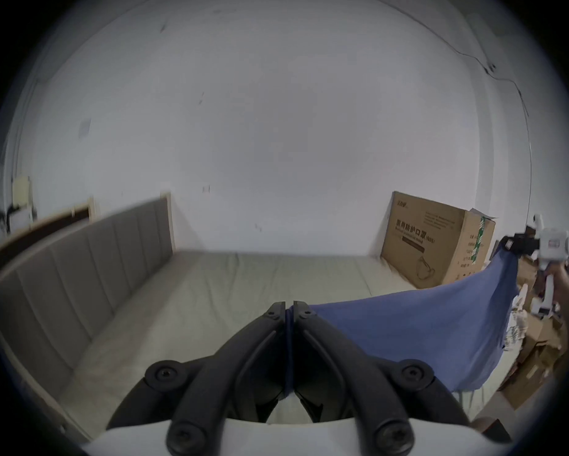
Please report the distance between the lens and the surface at (x=164, y=168). Give it in metres.
0.912 m

Please tell me the depth of the surface at (x=294, y=94) as seen from the camera. Give it in metres.
0.873 m

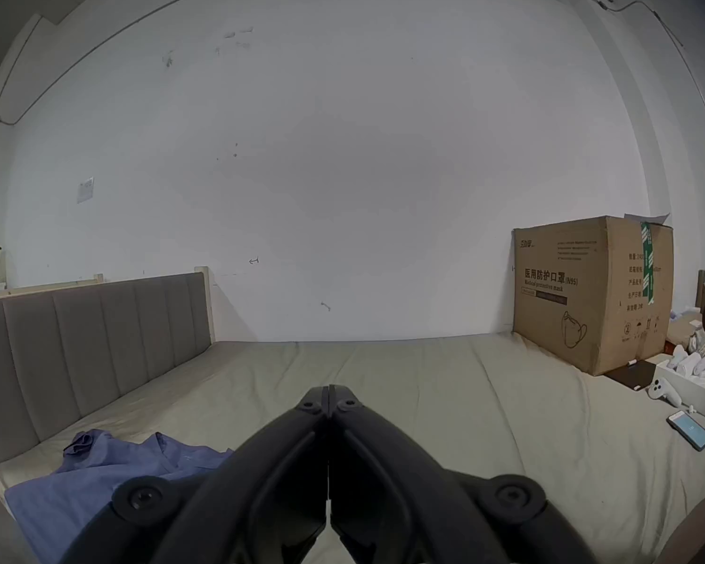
Please report the distance between the lens and the surface at (x=259, y=254). Give it in metres.
1.210 m

Please tell me the depth of the surface at (x=154, y=70) as seen from the camera. Give it in metres.
1.098 m

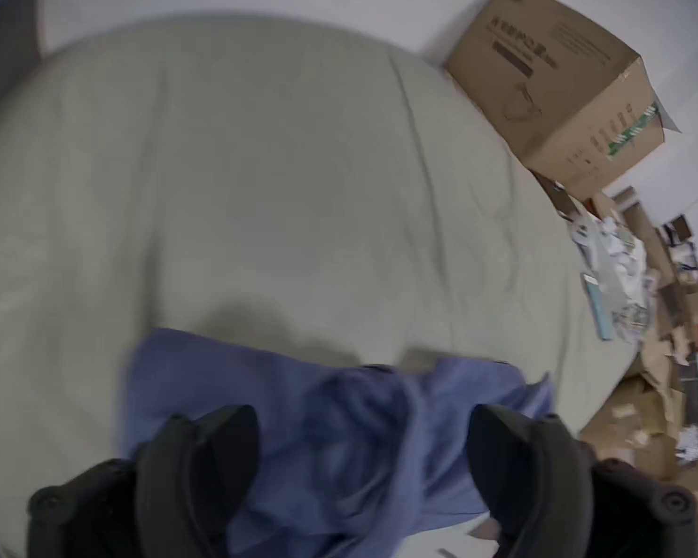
Please report the distance between the lens and the surface at (x=532, y=112). Give it in metres.
0.534 m

Please tell me the depth of the surface at (x=223, y=181) as seen from the camera. Give it in metres.
0.249 m

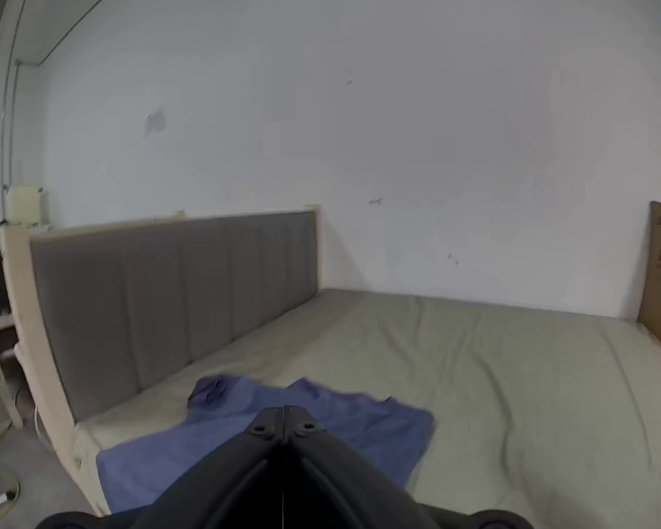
Please report the distance between the lens and the surface at (x=141, y=454). Give it in metres.
0.361 m

Please tell me the depth of the surface at (x=209, y=123) as seen from the camera. Give it in metres.
1.543 m

